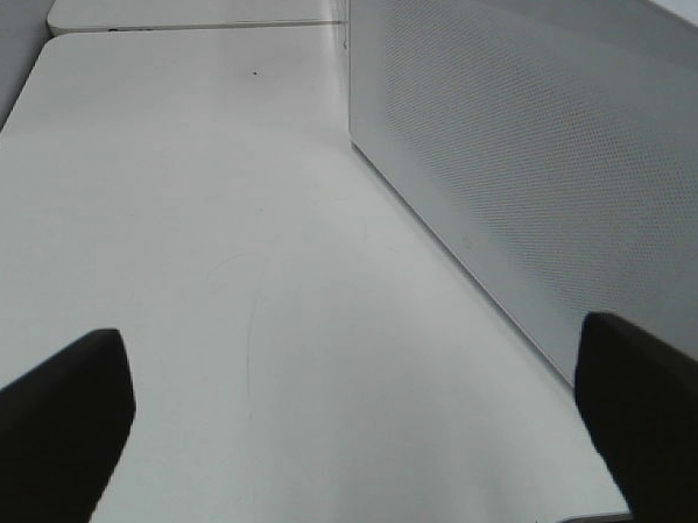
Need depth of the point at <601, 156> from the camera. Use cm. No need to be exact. ~29cm
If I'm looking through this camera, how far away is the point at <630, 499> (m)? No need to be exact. ~0.11m
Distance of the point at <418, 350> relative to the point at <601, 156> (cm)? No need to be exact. ~19cm
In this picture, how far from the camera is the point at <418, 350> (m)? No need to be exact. ~0.41m
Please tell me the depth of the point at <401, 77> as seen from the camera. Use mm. ~420mm
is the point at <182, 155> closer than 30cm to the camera nope
